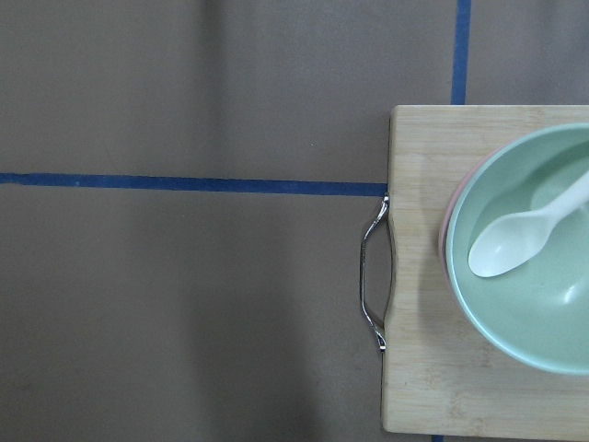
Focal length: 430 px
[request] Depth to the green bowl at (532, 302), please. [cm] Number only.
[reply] 28
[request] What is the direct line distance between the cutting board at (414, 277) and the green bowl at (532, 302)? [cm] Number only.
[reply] 8
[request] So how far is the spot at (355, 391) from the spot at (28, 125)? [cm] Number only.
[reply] 33
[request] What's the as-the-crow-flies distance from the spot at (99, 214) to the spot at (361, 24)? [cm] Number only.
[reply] 25
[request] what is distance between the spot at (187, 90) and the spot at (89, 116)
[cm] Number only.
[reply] 8
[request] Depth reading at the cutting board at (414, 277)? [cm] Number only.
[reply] 31
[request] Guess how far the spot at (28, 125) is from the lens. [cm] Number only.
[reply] 33
